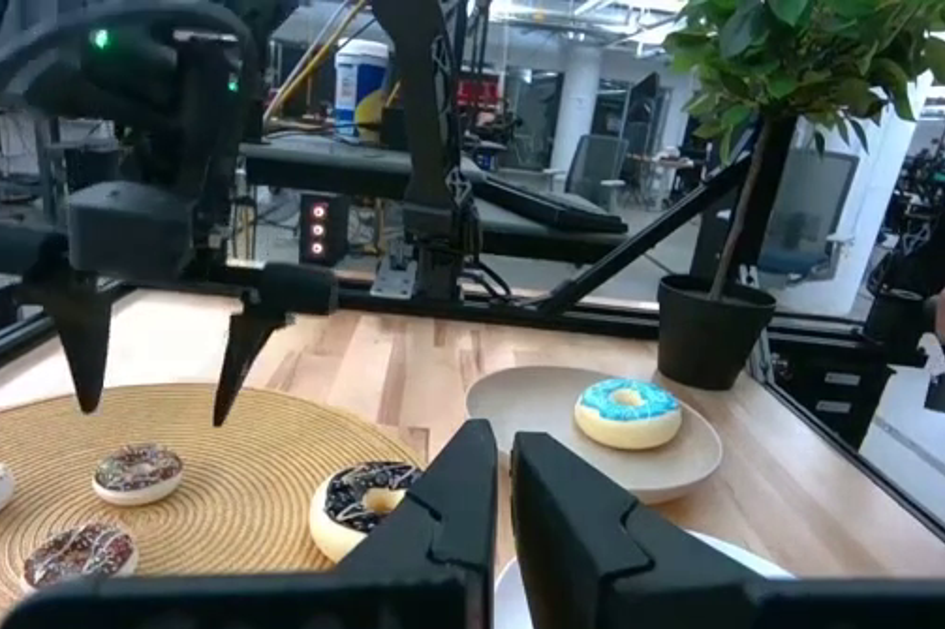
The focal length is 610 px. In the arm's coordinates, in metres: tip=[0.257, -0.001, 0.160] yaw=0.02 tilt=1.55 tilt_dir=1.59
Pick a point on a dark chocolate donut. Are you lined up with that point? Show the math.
Dark chocolate donut: pixel (384, 475)
Where the gripper would land if lowered vertically: below the picture
Offset right in the picture ~ -0.036 m
Offset up in the picture ~ 0.221 m
Picture right, in the arm's axes = (cos(yaw), sin(yaw)) = (cos(0.02), sin(0.02)) = (1.000, 0.020)
Picture up, in the arm's axes = (-sin(yaw), cos(yaw)) = (-0.020, 1.000)
Move = offset right * picture right + offset up * picture up = -0.036 * (1.000, 0.020) + 0.221 * (-0.020, 1.000) = (-0.040, 0.220) m
New position = tip + move = (0.257, -0.001) + (-0.040, 0.220) = (0.217, 0.219) m
Distance to move = sqrt((-0.040)**2 + 0.220**2) = 0.224 m
Lined up (within 0.02 m)? 0.224 >= 0.02, so no
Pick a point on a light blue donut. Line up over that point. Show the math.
Light blue donut: pixel (660, 402)
Where the gripper would land if lowered vertically: below the picture
Offset right in the picture ~ 0.178 m
Offset up in the picture ~ 0.355 m
Picture right, in the arm's axes = (cos(yaw), sin(yaw)) = (cos(0.02), sin(0.02)) = (1.000, 0.020)
Picture up, in the arm's axes = (-sin(yaw), cos(yaw)) = (-0.020, 1.000)
Move = offset right * picture right + offset up * picture up = 0.178 * (1.000, 0.020) + 0.355 * (-0.020, 1.000) = (0.171, 0.359) m
New position = tip + move = (0.257, -0.001) + (0.171, 0.359) = (0.428, 0.358) m
Distance to move = sqrt(0.171**2 + 0.359**2) = 0.398 m
Already lined up (within 0.02 m)? 0.398 >= 0.02, so no
